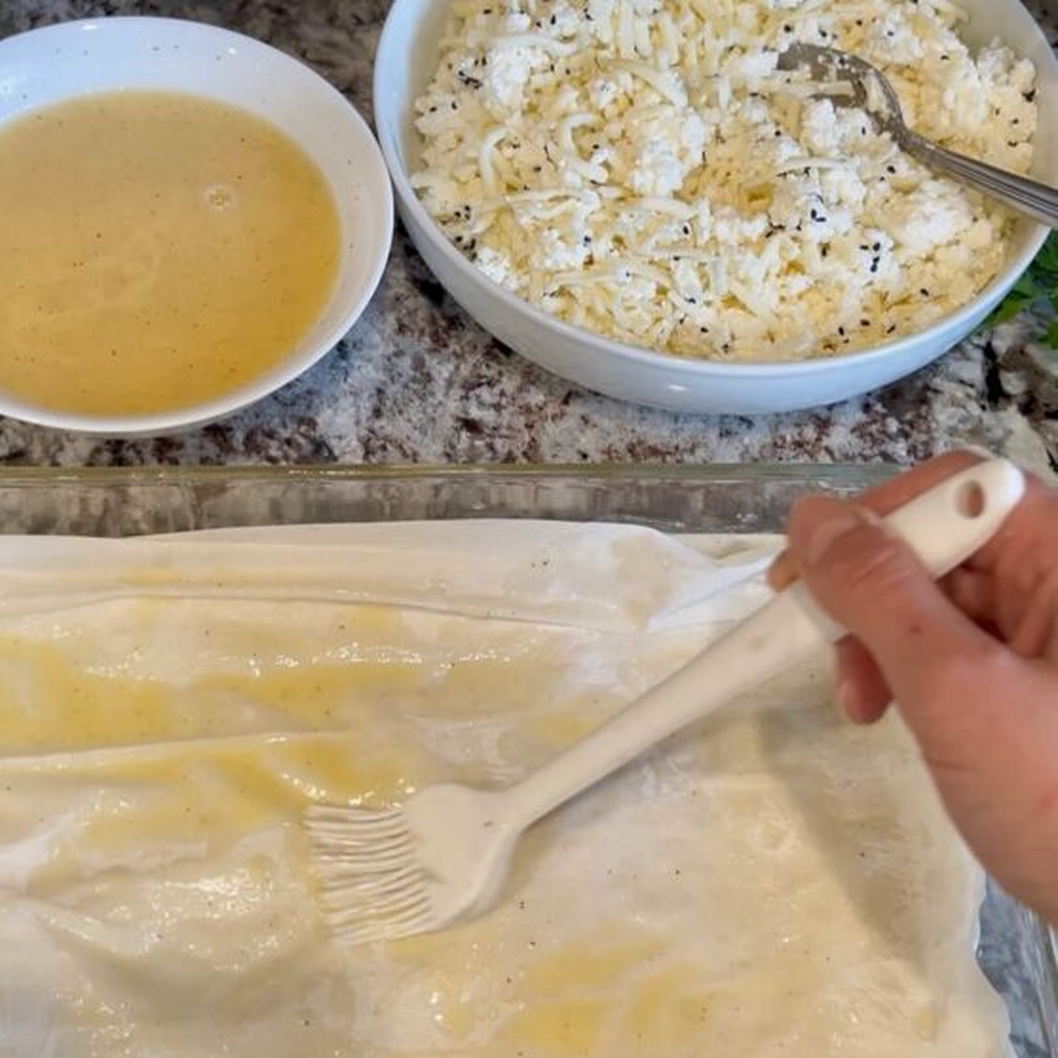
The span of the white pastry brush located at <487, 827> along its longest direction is 19.5 centimetres.
